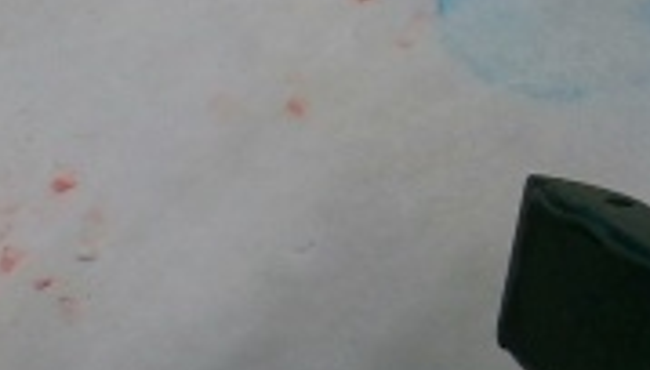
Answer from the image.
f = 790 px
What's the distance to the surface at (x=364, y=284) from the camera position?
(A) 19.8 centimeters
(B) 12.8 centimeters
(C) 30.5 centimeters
(B) 12.8 centimeters

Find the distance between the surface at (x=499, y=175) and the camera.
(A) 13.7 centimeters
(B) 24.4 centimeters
(A) 13.7 centimeters

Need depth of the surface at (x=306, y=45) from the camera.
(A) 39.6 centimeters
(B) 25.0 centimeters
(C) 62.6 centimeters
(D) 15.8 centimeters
(D) 15.8 centimeters

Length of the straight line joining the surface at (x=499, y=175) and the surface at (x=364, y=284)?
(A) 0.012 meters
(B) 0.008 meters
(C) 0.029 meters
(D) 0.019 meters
(C) 0.029 meters

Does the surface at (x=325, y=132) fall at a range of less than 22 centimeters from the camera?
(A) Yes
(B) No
(A) Yes

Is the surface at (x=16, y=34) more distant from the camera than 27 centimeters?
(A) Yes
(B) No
(B) No

